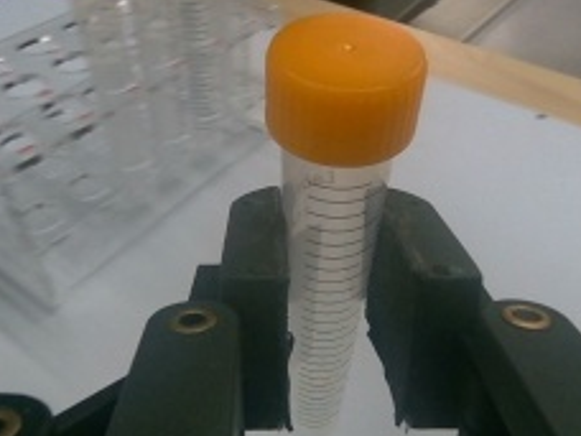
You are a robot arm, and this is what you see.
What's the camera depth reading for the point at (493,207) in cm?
27.4cm
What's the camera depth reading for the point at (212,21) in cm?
24.4cm
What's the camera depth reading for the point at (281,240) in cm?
8.7cm
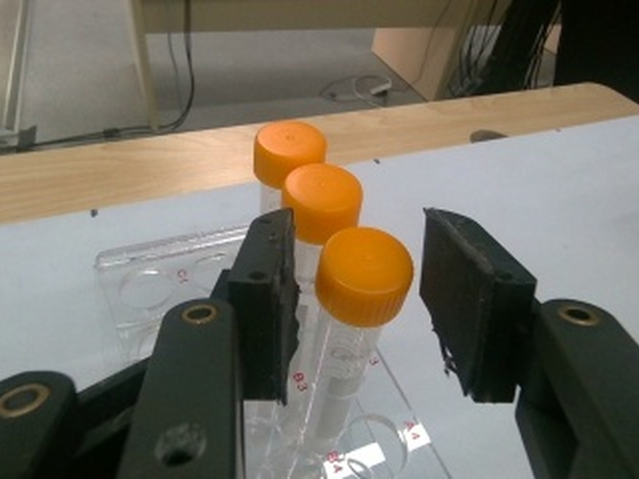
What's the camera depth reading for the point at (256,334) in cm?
7.7cm
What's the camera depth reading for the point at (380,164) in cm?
32.9cm
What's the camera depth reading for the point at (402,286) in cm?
9.1cm
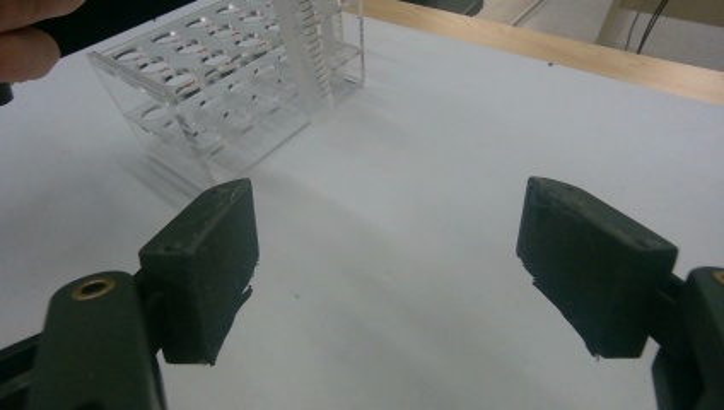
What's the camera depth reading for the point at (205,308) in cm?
7.3cm
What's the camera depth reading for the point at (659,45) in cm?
164.1cm
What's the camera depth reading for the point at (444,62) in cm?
32.2cm
